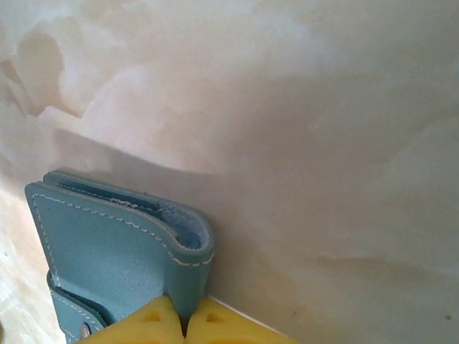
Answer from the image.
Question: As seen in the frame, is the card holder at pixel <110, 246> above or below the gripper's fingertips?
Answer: above

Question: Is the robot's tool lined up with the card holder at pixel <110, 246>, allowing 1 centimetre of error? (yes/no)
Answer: no

